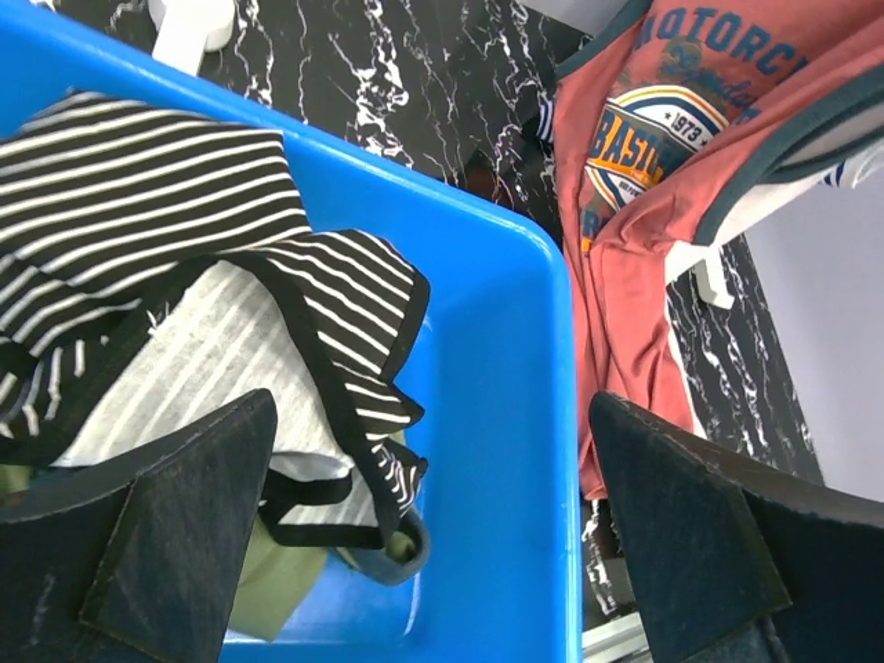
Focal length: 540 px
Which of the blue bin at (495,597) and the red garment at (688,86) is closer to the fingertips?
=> The blue bin
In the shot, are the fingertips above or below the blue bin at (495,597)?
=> Above
